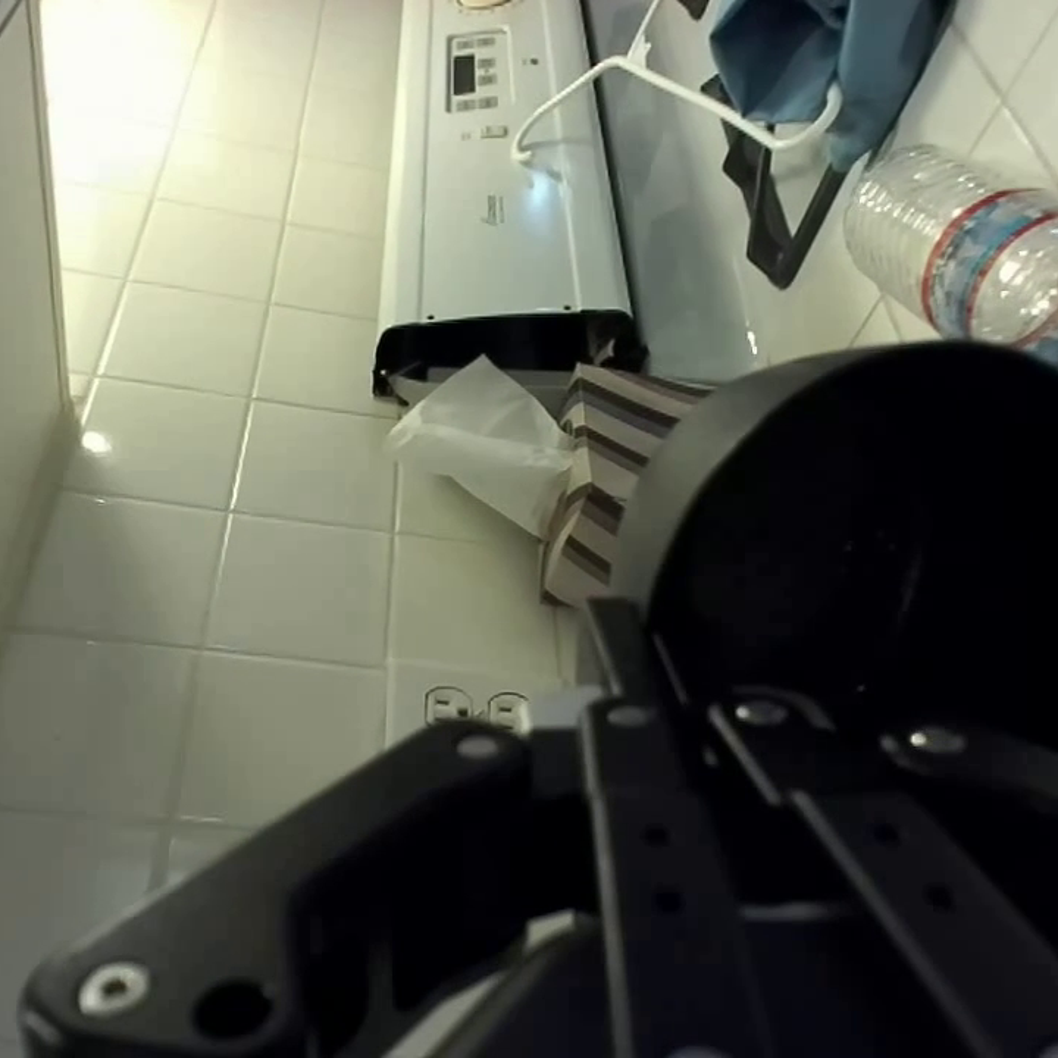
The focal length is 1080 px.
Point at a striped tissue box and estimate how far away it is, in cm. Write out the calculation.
Position in the image: (625, 409)
Opposite edges: (542, 572), (644, 376)
Size in pixels = √((644 − 542)² + (572 − 376)²) = 221 px
Actual size ≈ 13.9 cm
Depth = focal length × actual size / size in pixels = 1080 × 13.9 / 221 = 67.9 cm
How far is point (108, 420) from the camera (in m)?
0.746
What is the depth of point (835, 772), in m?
0.111
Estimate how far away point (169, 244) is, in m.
0.883
